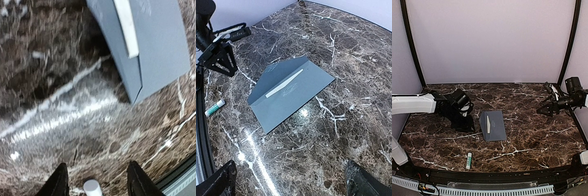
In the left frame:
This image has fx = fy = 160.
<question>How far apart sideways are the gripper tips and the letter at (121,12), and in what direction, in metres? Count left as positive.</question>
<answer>-0.024</answer>
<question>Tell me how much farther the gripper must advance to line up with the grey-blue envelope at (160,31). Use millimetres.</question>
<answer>122</answer>
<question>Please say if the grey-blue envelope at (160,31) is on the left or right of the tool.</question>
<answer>right</answer>
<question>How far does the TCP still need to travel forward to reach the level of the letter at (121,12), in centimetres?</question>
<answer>10.4</answer>
